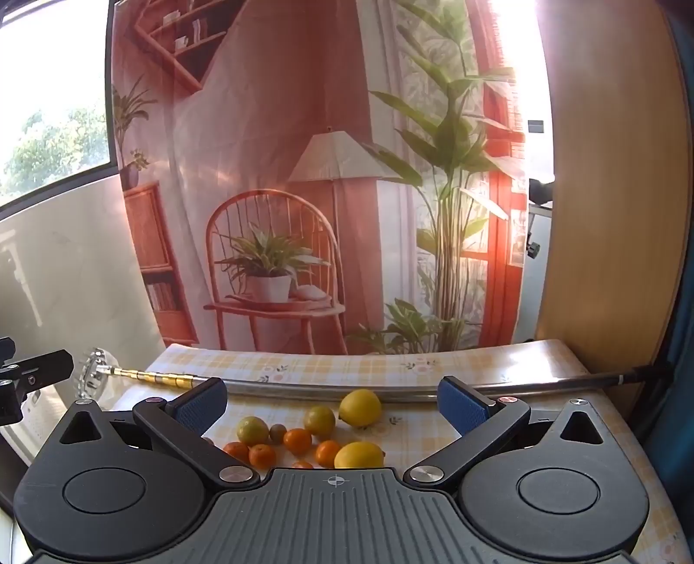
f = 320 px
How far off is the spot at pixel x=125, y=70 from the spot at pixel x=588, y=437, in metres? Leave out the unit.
1.306

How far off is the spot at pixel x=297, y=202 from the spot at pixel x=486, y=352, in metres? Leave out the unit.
0.582

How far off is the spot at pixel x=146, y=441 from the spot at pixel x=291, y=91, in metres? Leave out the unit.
0.832

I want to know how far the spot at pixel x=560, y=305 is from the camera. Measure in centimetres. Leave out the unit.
59.1

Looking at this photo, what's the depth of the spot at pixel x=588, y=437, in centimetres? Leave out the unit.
6.1

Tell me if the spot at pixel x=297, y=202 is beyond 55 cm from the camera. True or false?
True.

